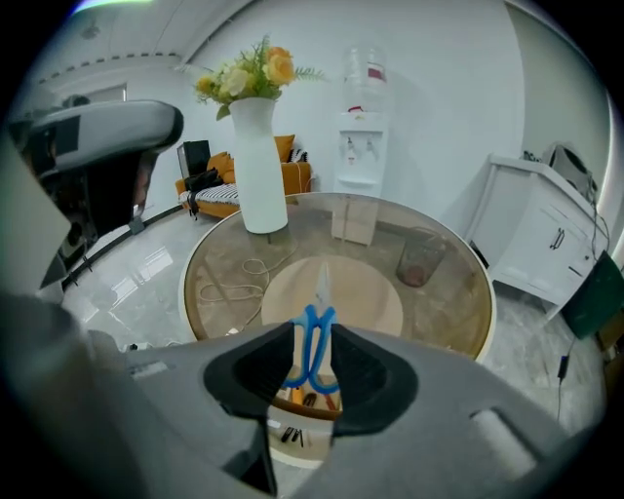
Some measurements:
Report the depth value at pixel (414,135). Looks like 74.4 centimetres.
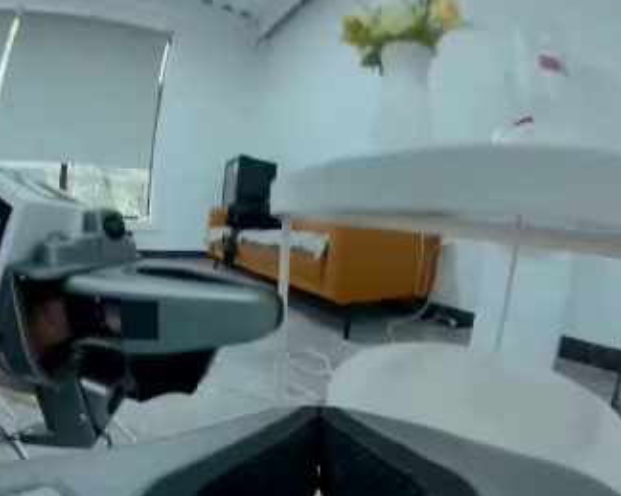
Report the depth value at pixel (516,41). Looks like 85.8 centimetres.
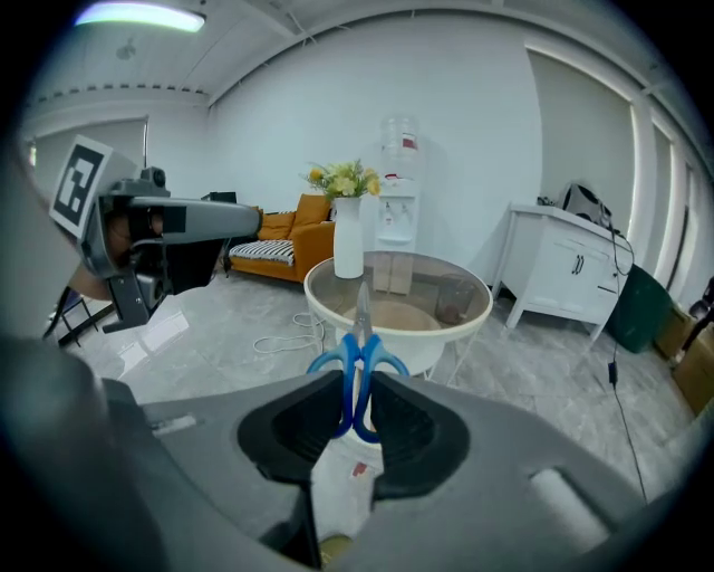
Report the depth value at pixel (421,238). Looks like 140.0 centimetres.
